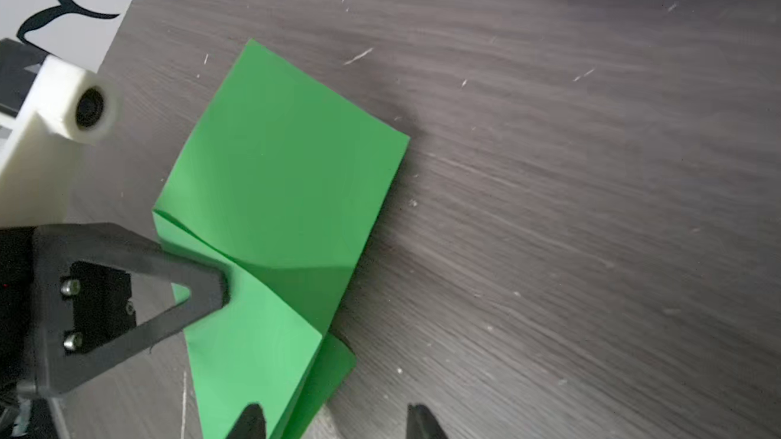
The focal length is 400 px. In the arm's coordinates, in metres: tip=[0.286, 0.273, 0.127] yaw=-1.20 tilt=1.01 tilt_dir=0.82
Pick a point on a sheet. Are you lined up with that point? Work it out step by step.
Sheet: pixel (279, 181)
Going straight down, the gripper lands at: (473, 398)
Offset right in the picture ≈ -0.058 m
Offset up in the picture ≈ 0.090 m
Picture right, in the arm's axes = (cos(yaw), sin(yaw)) = (cos(-1.20), sin(-1.20)) = (0.362, -0.932)
Picture up, in the arm's axes = (-sin(yaw), cos(yaw)) = (0.932, 0.362)
Move = offset right × picture right + offset up × picture up = -0.058 × (0.362, -0.932) + 0.090 × (0.932, 0.362) = (0.063, 0.087) m
Goal = tip + move = (0.286, 0.273) + (0.063, 0.087) = (0.349, 0.360) m
Distance to move = √(0.063² + 0.087²) = 0.107 m
Lined up (within 0.02 m)? 0.107 ≥ 0.02, so no
